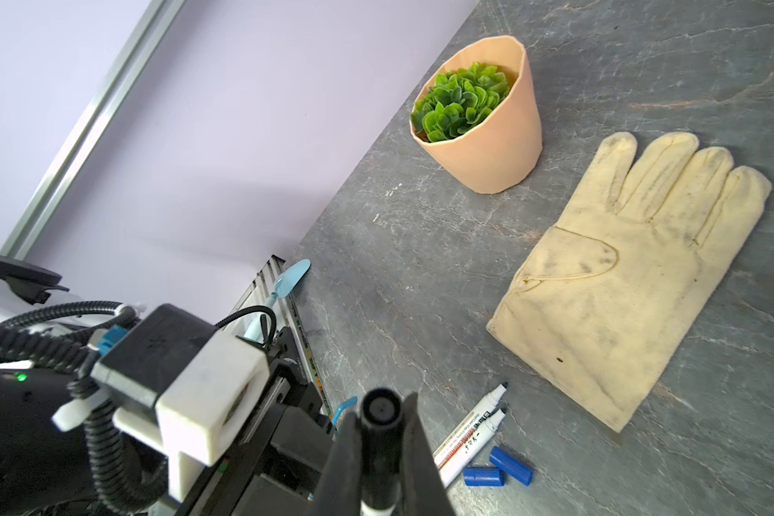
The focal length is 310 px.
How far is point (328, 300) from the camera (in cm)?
54.3
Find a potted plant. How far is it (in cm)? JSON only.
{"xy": [484, 142], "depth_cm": 31.8}
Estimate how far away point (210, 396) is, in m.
0.102
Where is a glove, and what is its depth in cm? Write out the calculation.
Pixel: (612, 285)
Opposite edges: (550, 381), (702, 149)
Apparent size = sqrt((702 - 550)^2 + (381 - 149)^2) = 277 px
Actual size ≈ 23.2 cm
Depth = focal length * actual size / apparent size = 310 * 23.2 / 277 = 26.0 cm
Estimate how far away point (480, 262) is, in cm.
38.0
